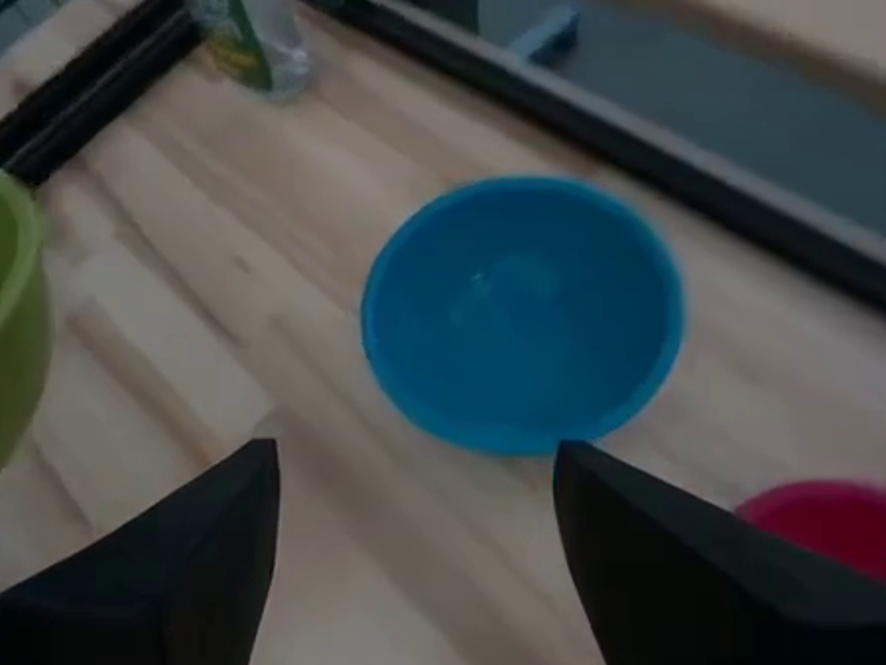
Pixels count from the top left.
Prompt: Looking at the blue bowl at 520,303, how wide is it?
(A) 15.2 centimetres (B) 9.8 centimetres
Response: A

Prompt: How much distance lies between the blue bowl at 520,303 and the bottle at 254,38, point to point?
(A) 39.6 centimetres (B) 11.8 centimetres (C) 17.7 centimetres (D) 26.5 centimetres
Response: D

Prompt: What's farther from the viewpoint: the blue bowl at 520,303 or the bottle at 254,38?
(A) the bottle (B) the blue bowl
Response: A

